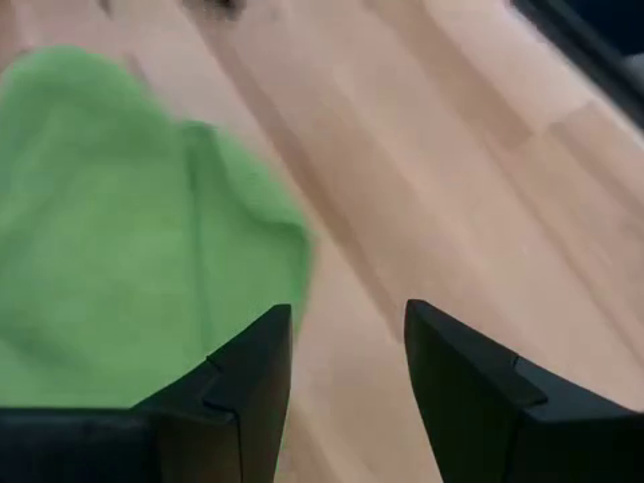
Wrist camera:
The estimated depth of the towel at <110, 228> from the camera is 0.207 m.
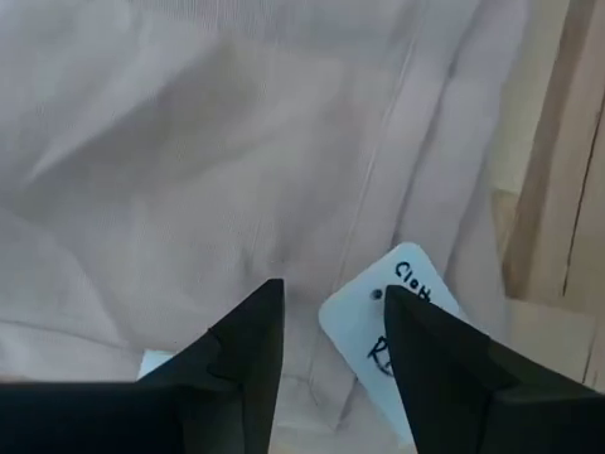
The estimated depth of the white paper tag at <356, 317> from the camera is 0.123 m.
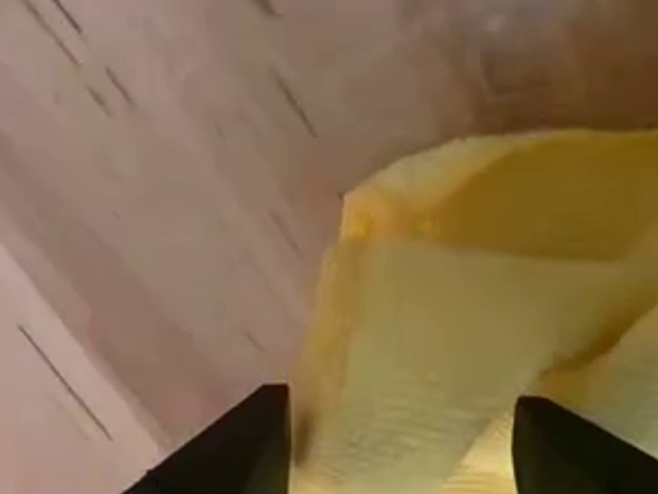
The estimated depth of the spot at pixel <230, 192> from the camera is 0.139 m.
